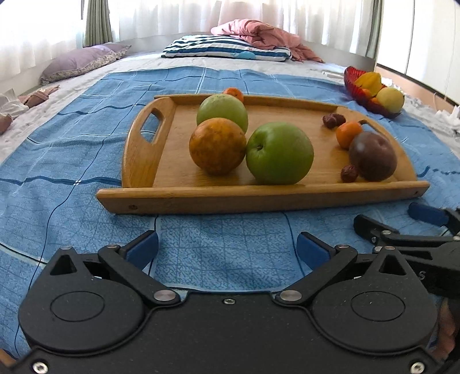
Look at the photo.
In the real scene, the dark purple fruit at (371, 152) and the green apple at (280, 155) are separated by 122 millimeters, point to point.
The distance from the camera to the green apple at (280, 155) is 164 millimeters.
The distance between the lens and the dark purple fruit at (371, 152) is 198 millimeters.
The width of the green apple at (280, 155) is 58 millimeters.
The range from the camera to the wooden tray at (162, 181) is 198 millimeters.
